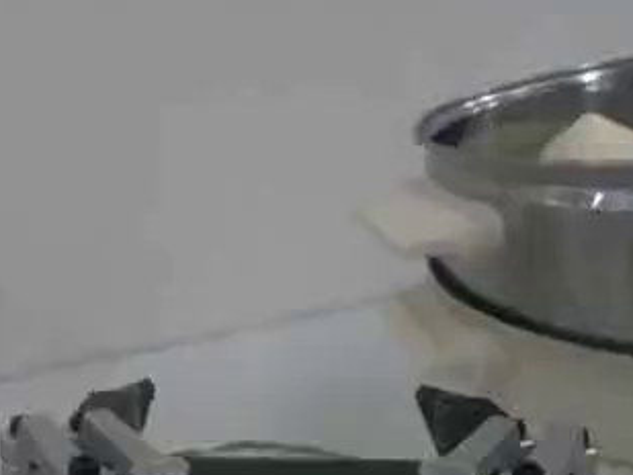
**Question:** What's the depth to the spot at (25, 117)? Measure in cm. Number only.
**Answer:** 59.3

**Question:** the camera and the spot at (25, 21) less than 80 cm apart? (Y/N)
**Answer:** Y

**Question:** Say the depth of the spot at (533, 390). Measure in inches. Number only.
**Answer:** 12.4

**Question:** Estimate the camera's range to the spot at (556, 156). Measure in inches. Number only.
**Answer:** 16.8

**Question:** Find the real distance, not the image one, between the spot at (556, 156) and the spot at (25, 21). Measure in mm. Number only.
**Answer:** 447

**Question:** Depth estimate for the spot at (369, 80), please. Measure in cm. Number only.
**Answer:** 62.4

